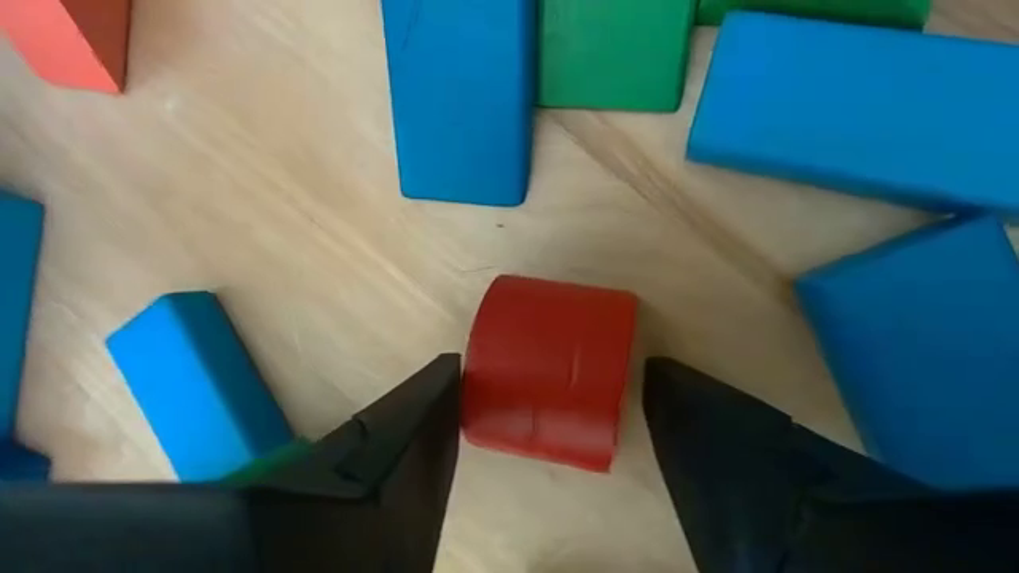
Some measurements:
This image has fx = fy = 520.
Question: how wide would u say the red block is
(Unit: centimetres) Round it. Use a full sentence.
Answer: A gripper closing on the red block needs an opening of about 3 centimeters.

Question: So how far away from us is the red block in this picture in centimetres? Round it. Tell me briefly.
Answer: The scene depth at the red block is 9 centimeters.

